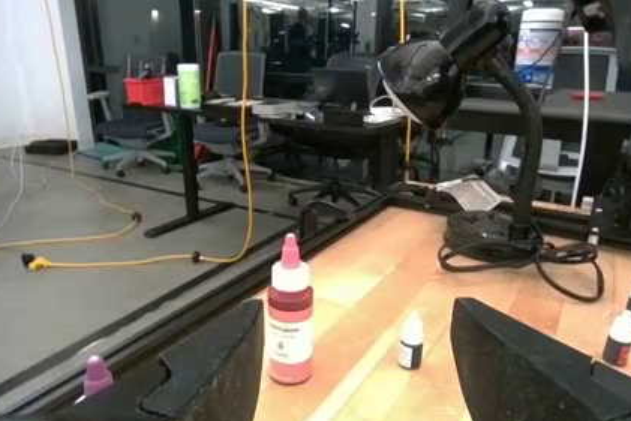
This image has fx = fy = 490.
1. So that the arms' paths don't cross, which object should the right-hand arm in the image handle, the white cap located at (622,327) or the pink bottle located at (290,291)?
the white cap
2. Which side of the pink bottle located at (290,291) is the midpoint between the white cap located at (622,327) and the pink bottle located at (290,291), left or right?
right
